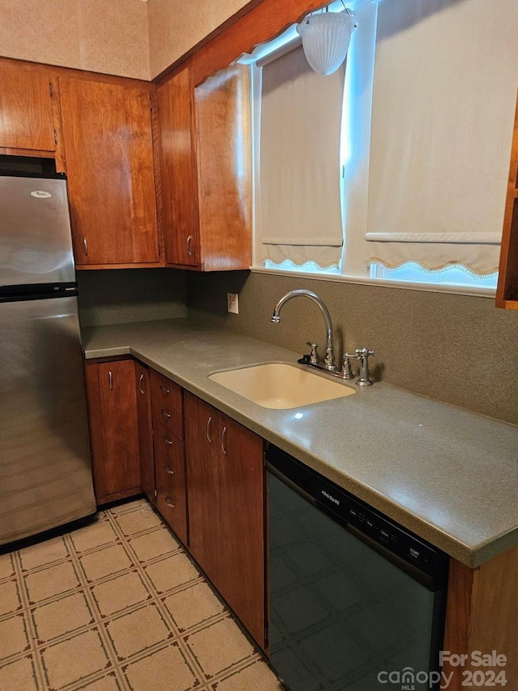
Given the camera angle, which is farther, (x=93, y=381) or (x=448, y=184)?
(x=93, y=381)

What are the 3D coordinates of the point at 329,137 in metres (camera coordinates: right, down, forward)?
(0.29, -0.86, 1.91)

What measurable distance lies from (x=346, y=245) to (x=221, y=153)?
86 cm

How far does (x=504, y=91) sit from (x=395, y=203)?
18.2 inches

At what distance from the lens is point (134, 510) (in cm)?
259

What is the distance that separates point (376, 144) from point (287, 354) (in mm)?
969

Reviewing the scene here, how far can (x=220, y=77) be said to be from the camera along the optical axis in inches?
88.0

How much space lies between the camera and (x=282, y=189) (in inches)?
87.7

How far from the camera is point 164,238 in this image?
2687 millimetres

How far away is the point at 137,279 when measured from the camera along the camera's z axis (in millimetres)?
3025

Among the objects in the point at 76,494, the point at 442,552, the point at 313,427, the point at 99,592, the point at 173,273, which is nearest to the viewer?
the point at 442,552

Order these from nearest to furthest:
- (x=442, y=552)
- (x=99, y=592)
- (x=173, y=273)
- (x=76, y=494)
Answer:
(x=442, y=552)
(x=99, y=592)
(x=76, y=494)
(x=173, y=273)

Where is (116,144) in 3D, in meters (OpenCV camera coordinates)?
(-0.76, -1.07, 2.48)

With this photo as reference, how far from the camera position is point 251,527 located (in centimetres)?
156

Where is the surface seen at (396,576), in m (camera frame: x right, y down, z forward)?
(0.29, 0.49, 0.99)

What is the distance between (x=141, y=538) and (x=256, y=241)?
1630 millimetres

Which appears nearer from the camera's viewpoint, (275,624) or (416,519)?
(416,519)

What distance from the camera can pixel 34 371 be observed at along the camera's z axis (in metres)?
2.11

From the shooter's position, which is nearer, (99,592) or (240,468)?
(240,468)

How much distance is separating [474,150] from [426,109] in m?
0.24

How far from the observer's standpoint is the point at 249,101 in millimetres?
2344

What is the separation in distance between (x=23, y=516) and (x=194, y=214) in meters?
1.68

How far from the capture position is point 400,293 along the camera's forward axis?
1653 millimetres
